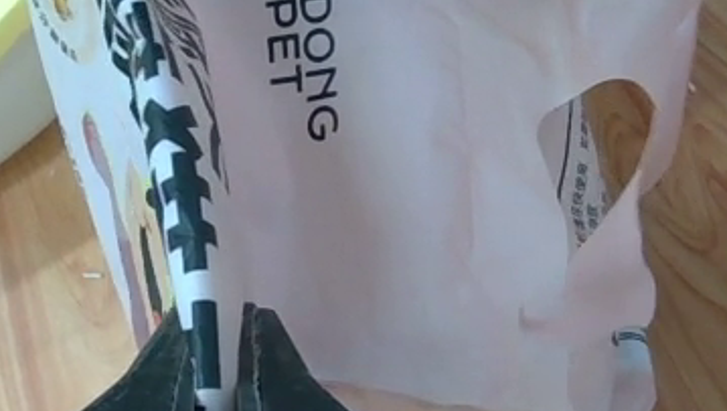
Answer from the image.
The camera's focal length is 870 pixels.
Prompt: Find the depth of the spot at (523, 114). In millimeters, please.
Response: about 175mm

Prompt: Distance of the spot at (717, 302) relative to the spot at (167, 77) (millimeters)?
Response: about 177mm

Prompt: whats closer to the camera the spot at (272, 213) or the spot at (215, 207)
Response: the spot at (215, 207)

